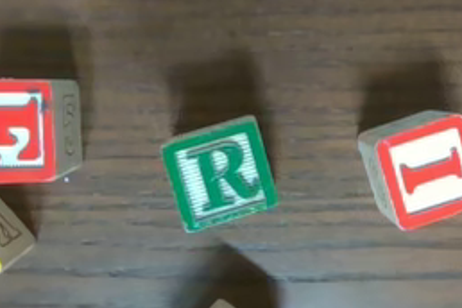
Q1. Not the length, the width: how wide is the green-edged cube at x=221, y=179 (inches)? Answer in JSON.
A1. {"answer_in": 1.1}

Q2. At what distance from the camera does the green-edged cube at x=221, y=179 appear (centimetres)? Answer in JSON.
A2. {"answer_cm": 17.8}

